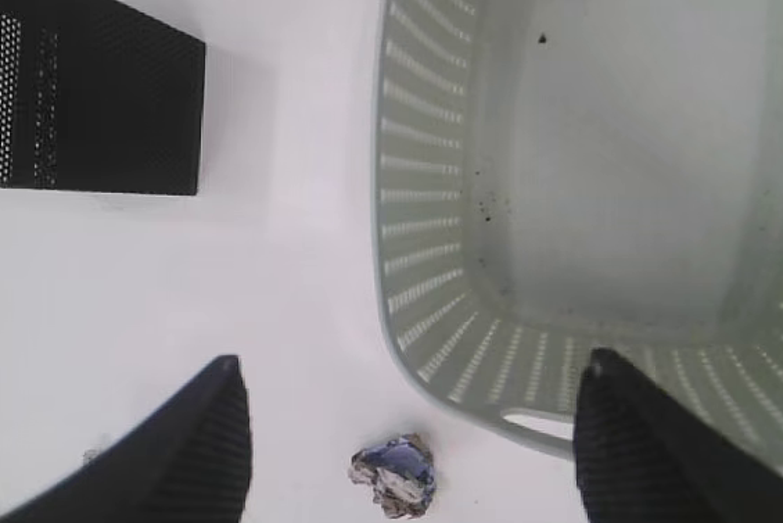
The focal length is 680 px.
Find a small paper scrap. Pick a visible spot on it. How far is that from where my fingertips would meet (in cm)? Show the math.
Where the fingertips would meet: pixel (408, 372), depth: about 12.1 cm
Small paper scrap: pixel (398, 470), depth: about 27.9 cm
Ahead = object depth - fingertip depth = 27.9 - 12.1 = 15.8 cm
Right of the fingertips: about -0.6 cm
Down from the fingertips: about 7.3 cm
Straight-line distance = sqrt(ahead^2 + right^2 + down^2) = sqrt(15.8^2 + (-0.6)^2 + 7.3^2) = 17.4 cm
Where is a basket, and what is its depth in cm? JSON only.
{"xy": [616, 157], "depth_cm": 27.2}
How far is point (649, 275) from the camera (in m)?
0.271
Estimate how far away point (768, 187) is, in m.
0.259
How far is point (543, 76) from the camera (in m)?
0.277
